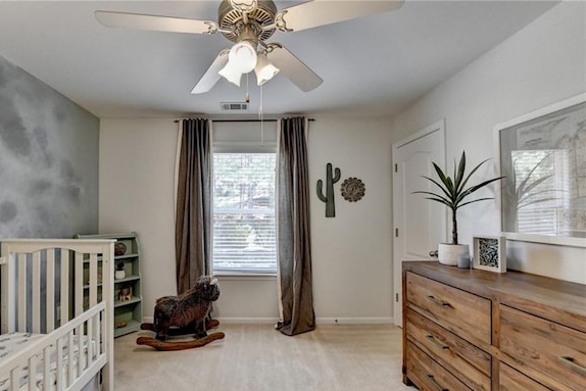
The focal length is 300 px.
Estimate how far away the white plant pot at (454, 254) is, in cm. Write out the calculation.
Edges: (437, 252), (468, 252)
Physical size ≈ 20.6 cm
Size in the image = 468 − 437 = 31 px
Distance from the camera = focal length × physical size ÷ size in the image = 300 × 20.6 ÷ 31 = 199.4 cm
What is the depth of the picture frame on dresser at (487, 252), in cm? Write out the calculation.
Edges: (489, 236), (489, 271)
Physical size ≈ 21.2 cm
Size in the image = 271 − 236 = 35 px
Distance from the camera = focal length × physical size ÷ size in the image = 300 × 21.2 ÷ 35 = 181.7 cm
